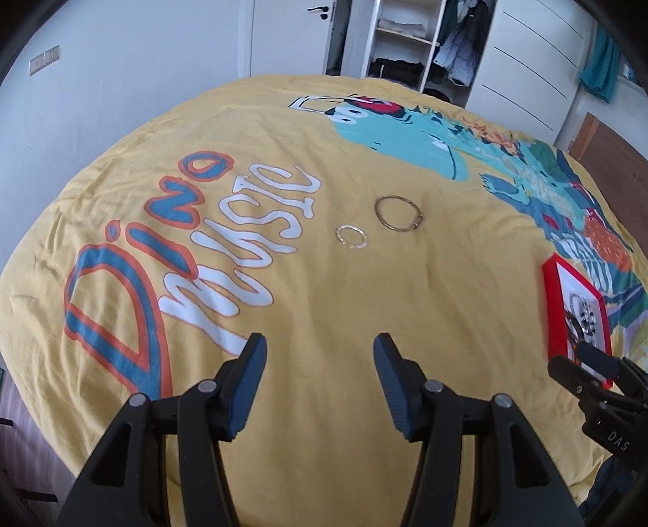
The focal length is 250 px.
Query: Between pixel <182, 271> and pixel <393, 123>, which is at greater depth?
Result: pixel <393, 123>
Query: Of the bed at <365, 308> and pixel <457, 426>, which has the smaller depth?
Result: pixel <457, 426>
Query: how much behind pixel <386, 344> is pixel <246, 87>
In centimeters, please. Number only.
Result: 57.7
Query: How far away from the viewer does pixel <285, 256> sit (centimeters)? Number only.
Result: 25.5
Query: depth of pixel <319, 291>
In centimeters, please. Number only.
Result: 23.7
Query: Checking: how far is pixel <182, 271> from the bed at <365, 308> (centimeters)? Number only.
Result: 18.3
